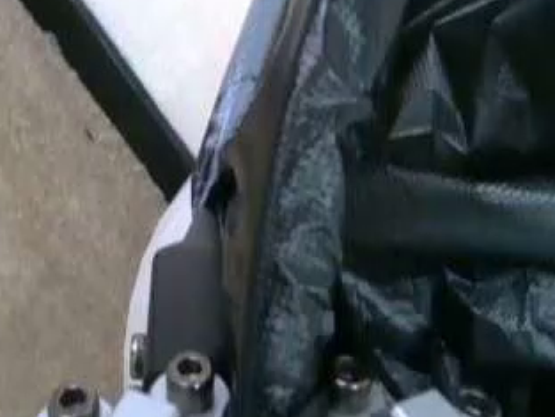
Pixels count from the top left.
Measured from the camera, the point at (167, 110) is 53.3 centimetres away.
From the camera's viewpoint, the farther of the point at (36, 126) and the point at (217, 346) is the point at (36, 126).
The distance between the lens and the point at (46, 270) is 45.0 centimetres.
